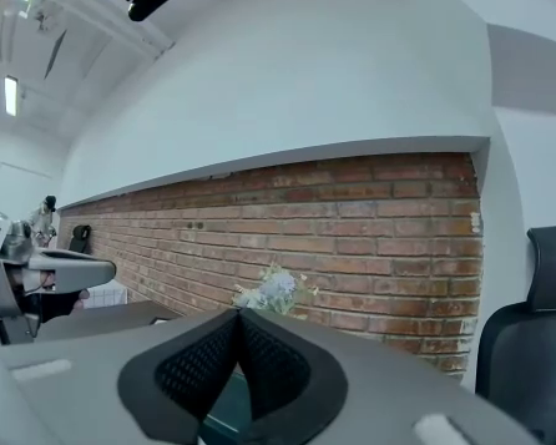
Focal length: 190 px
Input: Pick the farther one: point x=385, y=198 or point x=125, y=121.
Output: point x=125, y=121
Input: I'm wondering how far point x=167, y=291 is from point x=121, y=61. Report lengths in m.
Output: 2.606
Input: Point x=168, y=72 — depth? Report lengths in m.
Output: 0.928
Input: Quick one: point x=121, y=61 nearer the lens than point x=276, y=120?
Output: no
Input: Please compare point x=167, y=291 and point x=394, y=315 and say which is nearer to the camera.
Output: point x=394, y=315
